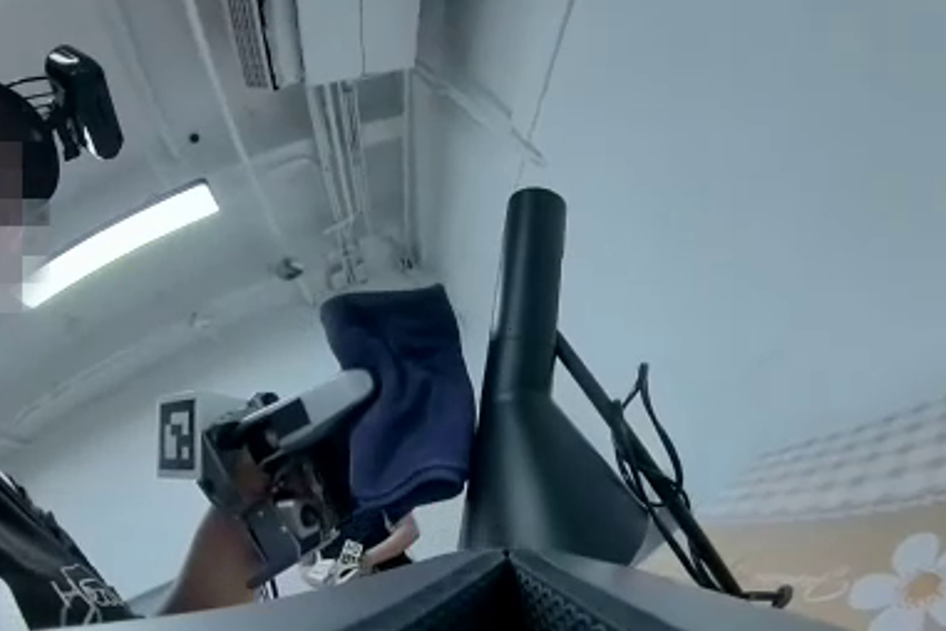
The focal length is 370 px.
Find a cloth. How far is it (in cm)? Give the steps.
Location: (408, 443)
Opposite edges: (386, 290), (422, 503)
Apparent size = √((422 - 386)² + (503 - 290)²) = 216 px
Real size ≈ 14.5 cm
Distance from the camera = focal length × real size / apparent size = 370 × 14.5 / 216 = 24.8 cm
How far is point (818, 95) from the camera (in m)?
0.514
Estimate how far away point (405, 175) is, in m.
2.304
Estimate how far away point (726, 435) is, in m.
1.129
